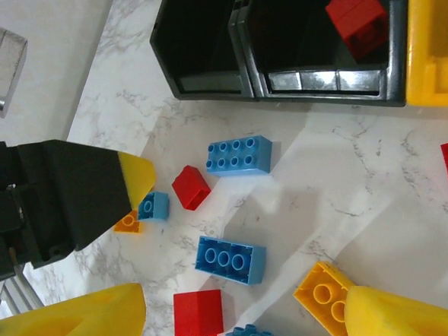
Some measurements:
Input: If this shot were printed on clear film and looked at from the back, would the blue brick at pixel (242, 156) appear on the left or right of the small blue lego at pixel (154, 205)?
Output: left
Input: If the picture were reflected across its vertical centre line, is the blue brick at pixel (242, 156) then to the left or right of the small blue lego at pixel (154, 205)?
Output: left
